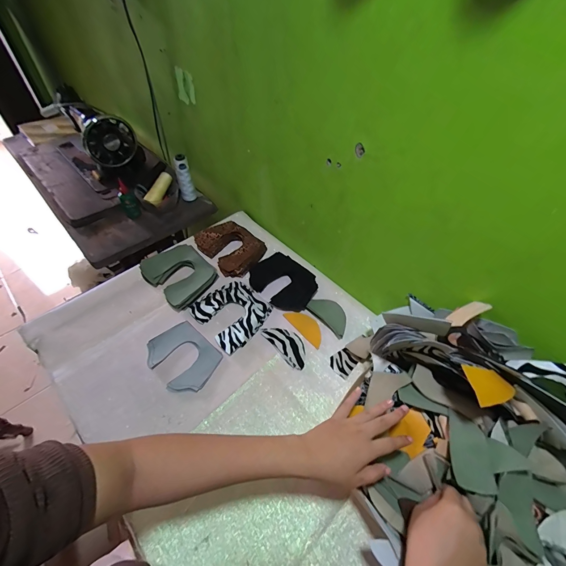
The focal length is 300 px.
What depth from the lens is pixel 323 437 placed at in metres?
0.38

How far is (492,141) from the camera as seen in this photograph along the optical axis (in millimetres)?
380

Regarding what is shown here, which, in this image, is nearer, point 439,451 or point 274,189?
point 439,451

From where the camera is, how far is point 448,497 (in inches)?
13.85

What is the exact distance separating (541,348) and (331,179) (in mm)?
447

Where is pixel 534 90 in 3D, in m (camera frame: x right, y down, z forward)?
(0.270, -0.208, 0.326)

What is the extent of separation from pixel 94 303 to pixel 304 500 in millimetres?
595

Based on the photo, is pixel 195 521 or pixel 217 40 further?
pixel 217 40

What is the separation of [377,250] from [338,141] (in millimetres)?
216

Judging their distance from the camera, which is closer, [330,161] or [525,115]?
[525,115]

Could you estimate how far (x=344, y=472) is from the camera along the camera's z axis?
0.36 m

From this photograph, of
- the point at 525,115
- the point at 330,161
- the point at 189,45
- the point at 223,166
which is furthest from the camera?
the point at 223,166

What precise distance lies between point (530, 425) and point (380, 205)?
396mm

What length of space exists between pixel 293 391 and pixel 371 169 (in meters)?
0.44

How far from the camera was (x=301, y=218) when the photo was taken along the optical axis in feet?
2.40

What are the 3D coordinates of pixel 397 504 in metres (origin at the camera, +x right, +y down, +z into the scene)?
(0.153, 0.297, 0.406)

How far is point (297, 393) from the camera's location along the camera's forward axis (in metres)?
0.59

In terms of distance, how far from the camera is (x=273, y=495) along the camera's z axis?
1.596 feet

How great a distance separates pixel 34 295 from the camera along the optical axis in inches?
61.26

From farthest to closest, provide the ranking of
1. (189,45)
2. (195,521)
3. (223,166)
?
1. (223,166)
2. (189,45)
3. (195,521)

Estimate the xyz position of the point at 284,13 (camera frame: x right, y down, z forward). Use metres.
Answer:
(0.002, -0.446, 0.501)

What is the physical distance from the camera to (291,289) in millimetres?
726

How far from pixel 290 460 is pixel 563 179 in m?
0.45
